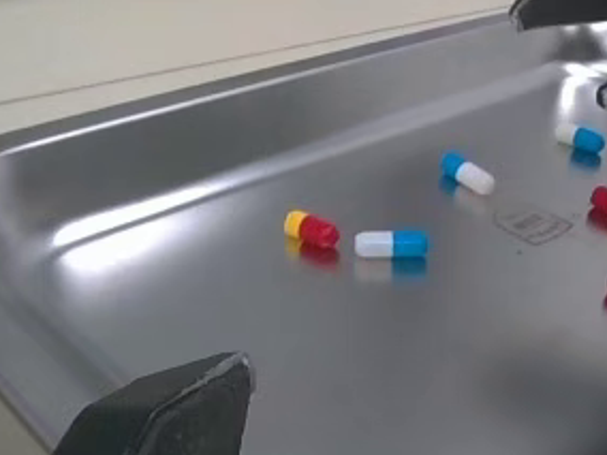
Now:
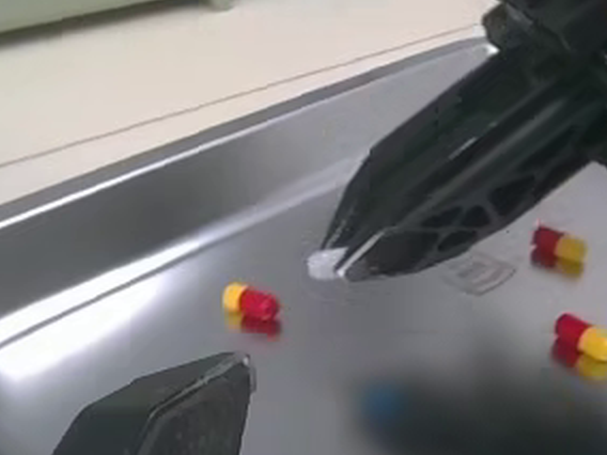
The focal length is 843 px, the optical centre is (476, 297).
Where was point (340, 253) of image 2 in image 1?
moved
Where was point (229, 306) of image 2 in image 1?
[290, 232]
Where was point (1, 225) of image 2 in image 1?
[79, 131]
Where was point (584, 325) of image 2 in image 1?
out of view
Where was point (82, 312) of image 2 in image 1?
[148, 225]
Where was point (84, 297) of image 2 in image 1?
[151, 212]
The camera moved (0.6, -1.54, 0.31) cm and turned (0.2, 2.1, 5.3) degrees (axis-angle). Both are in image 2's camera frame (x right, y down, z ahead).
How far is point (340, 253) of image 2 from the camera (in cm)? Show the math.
Same point in image 1: it moved, so can't triangulate
Estimated depth: about 19.8 cm
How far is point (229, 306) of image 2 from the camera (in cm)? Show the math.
Same point in image 1: (290, 232)
Lens distortion: small
Without the rotation = (290, 232) rotated by (-0.2, -2.1, -5.3) degrees = (252, 253)
Parallax in y = 253 - 306 = -53 px
Pixels from centre = 253 - 297 = -44 px
Depth = (focal length * move down - pixels from centre * move ahead) / parallax = (843 * (-1.54) - (-44) * 0.31) / (-53) = (-1298.22 - (-13.64)) / (-53) = -1284.58 / (-53) = 24.2 cm
